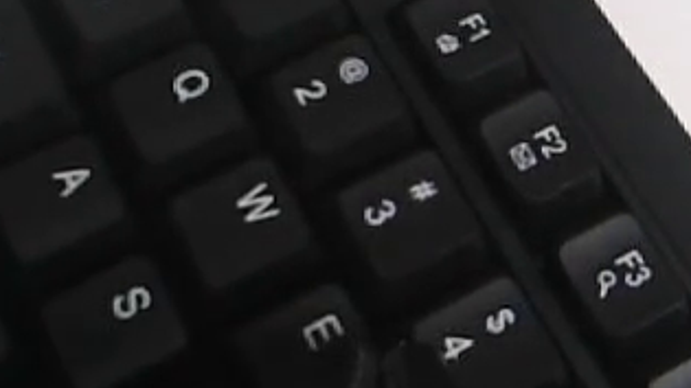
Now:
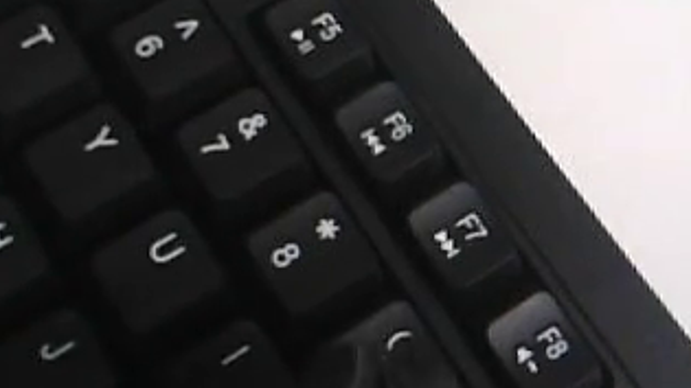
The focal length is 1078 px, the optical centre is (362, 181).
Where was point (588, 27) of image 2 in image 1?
out of view
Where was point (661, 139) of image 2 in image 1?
out of view
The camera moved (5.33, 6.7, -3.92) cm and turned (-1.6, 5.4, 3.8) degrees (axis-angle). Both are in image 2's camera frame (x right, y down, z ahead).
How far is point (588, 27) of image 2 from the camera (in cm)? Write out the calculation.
Same point in image 1: out of view, so can't triangulate
Depth: about 19.6 cm
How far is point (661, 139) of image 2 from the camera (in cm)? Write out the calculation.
Same point in image 1: out of view, so can't triangulate
Depth: about 18.9 cm
